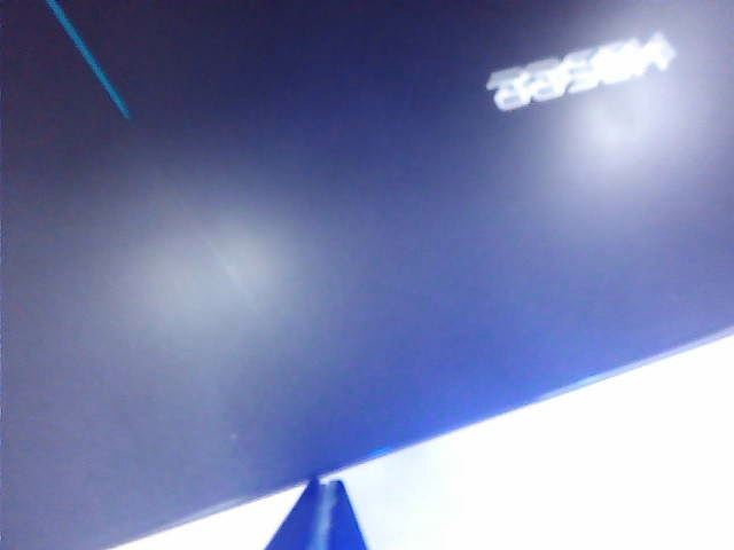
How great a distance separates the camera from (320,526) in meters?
0.078

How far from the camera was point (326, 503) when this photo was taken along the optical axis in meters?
0.083
